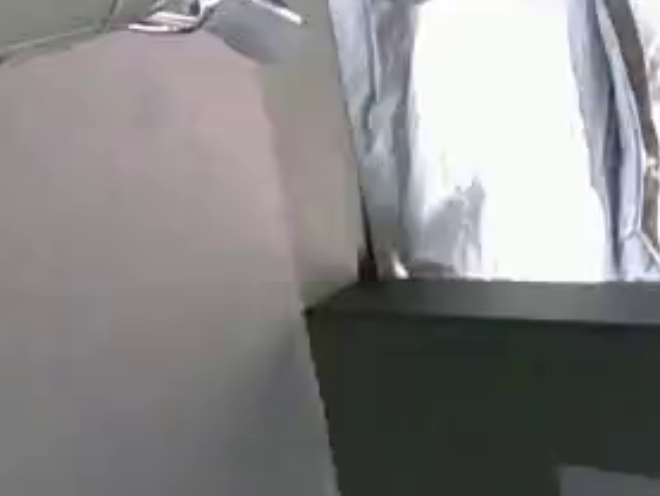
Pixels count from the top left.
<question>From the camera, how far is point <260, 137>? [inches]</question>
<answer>13.1 in</answer>
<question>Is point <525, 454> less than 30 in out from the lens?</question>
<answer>Yep</answer>
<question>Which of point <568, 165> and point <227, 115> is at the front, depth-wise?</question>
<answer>Point <227, 115></answer>
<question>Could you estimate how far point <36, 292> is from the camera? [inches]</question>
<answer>10.5 in</answer>
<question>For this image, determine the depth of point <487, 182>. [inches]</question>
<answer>14.4 in</answer>
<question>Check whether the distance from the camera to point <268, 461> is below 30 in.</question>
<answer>Yep</answer>
